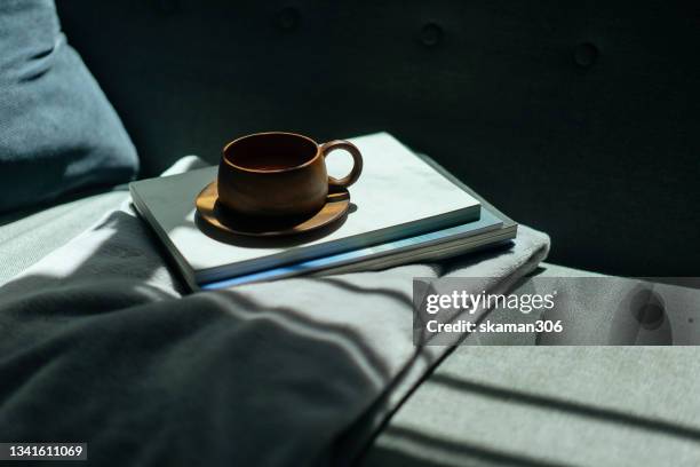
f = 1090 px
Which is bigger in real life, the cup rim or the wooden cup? the wooden cup
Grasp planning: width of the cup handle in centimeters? 3.4 cm
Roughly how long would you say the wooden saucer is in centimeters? 12.2 cm
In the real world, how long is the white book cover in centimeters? 27.0 cm
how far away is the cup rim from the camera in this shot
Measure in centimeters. 93.9 cm
